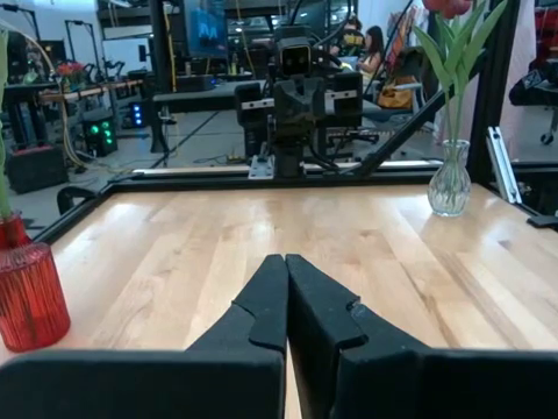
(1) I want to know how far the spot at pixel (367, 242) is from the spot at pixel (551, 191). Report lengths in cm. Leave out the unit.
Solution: 46.2
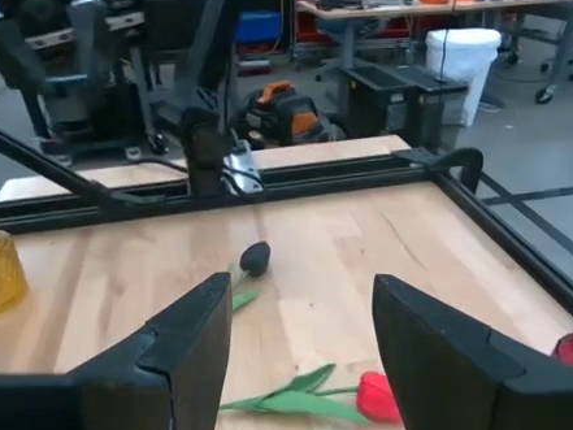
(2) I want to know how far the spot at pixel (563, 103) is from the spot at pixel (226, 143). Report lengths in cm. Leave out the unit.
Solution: 365.4
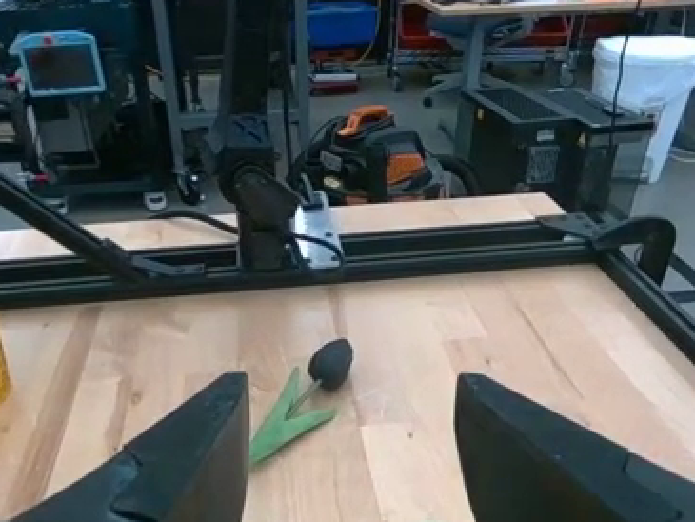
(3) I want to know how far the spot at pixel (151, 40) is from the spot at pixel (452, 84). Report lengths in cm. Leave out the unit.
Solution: 201.5
